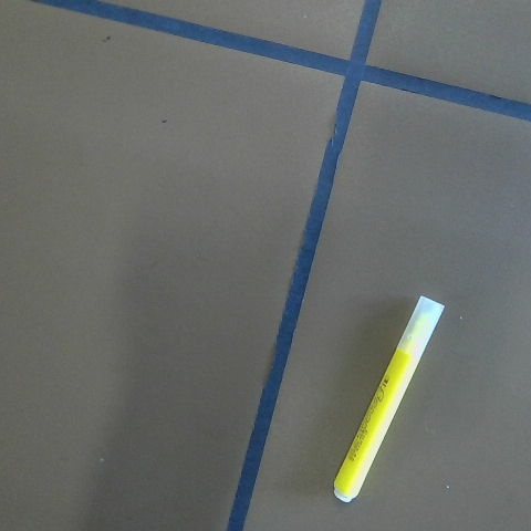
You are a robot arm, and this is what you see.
In this picture, how far from the camera is the yellow pen at pixel [389, 398]?
A. 274.5 centimeters B. 132.7 centimeters C. 64.2 centimeters D. 31.0 centimeters

D

If you measured the yellow pen at pixel [389, 398] with a tape, what would you get along its longest side?
A. 44.0 centimeters B. 24.4 centimeters C. 7.5 centimeters D. 13.5 centimeters

D

How wide should I open the fingers to get around the yellow pen at pixel [389, 398]?

1.6 centimeters.

